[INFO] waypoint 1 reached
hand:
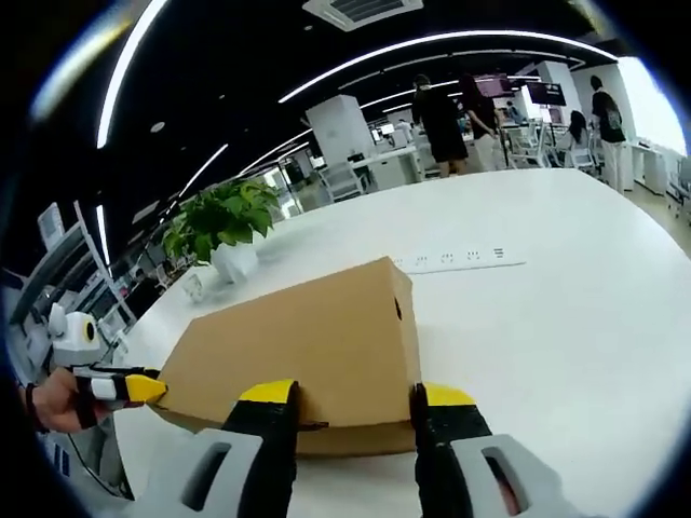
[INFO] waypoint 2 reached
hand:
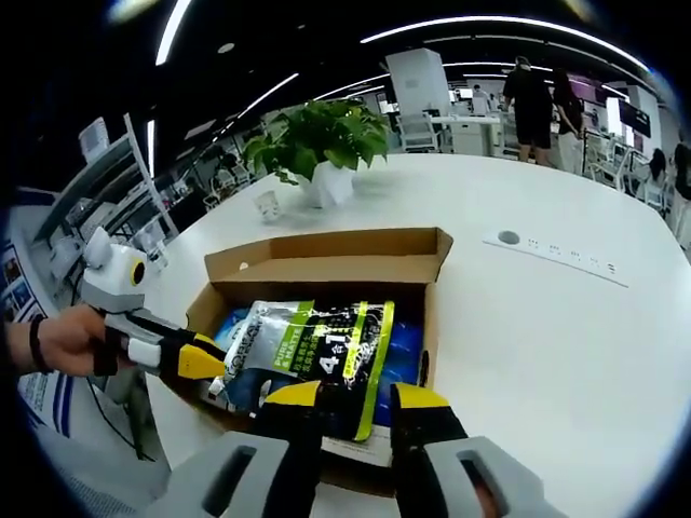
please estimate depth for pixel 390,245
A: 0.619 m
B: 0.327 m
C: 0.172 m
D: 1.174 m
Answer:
B
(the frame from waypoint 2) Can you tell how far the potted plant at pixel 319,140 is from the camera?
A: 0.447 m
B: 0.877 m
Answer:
A
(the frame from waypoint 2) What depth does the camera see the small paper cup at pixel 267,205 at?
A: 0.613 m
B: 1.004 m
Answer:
A
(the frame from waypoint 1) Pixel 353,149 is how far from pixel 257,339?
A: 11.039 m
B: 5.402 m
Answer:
B
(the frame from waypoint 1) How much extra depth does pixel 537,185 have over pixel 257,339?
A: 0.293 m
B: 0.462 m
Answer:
A
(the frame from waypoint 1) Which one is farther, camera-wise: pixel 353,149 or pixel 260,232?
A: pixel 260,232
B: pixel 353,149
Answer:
B
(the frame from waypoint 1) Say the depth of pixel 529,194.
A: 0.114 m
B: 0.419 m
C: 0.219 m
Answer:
B
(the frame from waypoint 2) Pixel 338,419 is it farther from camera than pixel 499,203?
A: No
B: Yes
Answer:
A
